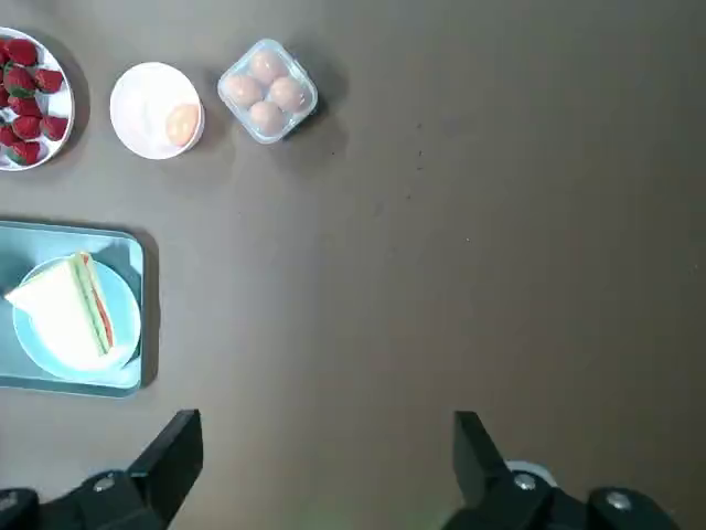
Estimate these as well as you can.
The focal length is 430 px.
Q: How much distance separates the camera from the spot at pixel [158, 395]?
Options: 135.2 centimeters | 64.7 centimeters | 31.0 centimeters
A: 64.7 centimeters
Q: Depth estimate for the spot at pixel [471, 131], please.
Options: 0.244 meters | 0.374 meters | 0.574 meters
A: 0.574 meters
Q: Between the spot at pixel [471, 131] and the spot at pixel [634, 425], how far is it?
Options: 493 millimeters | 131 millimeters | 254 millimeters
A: 493 millimeters
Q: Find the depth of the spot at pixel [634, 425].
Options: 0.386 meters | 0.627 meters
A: 0.627 meters
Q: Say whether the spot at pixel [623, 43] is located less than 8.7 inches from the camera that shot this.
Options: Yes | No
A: No
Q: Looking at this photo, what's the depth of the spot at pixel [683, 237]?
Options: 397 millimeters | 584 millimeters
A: 584 millimeters
